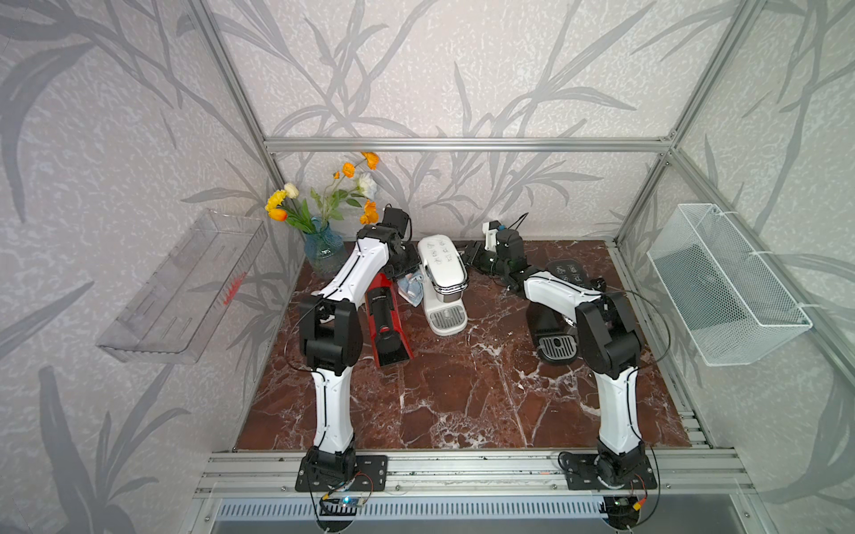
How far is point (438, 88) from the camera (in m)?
0.87
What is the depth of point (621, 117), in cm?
92.7
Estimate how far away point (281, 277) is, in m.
1.12
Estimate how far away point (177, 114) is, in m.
0.69
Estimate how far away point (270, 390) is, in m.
0.88
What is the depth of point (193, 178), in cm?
73.3
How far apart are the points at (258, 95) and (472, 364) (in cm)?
93.0
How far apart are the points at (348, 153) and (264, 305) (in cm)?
53.1
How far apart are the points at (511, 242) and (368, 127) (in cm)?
54.2
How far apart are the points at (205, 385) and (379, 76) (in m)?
0.87
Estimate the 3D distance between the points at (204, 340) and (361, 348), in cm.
29.6
